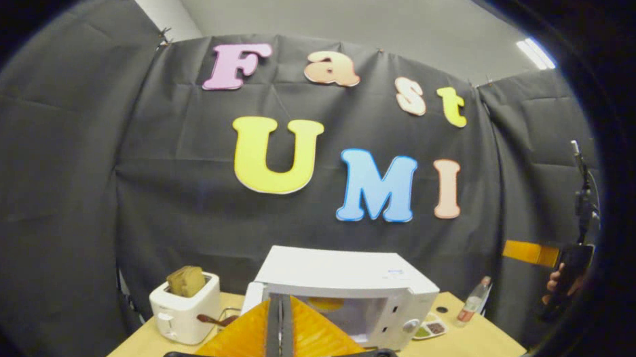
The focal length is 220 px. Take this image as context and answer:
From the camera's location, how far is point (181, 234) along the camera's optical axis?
2.158 ft

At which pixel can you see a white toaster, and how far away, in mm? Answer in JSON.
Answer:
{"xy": [183, 306], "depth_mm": 329}

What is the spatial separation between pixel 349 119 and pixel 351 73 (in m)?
0.31

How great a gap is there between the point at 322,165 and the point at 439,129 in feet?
2.30

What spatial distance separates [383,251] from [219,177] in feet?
2.50

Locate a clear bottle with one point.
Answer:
(474, 301)

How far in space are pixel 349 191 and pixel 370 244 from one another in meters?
0.27

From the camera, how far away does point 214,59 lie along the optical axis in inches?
31.56

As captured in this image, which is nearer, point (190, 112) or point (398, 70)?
point (190, 112)

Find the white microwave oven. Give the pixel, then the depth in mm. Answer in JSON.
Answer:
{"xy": [350, 286], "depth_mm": 395}

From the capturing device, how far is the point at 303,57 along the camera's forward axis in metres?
0.91

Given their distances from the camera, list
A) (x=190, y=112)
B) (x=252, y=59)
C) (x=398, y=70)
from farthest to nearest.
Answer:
(x=398, y=70), (x=252, y=59), (x=190, y=112)

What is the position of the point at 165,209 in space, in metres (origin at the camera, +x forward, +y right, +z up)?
(0.649, -0.559, -0.119)

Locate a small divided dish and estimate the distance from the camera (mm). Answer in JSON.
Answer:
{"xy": [429, 328], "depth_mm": 500}

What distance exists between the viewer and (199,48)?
76.6 cm

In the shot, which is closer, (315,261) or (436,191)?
(315,261)

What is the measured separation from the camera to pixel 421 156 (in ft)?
3.11

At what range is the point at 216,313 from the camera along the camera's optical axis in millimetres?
472

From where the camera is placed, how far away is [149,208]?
0.63 metres

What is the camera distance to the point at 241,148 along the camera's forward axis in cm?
76.5

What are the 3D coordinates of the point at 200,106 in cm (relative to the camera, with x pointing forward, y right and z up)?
(74.9, -45.8, 35.4)
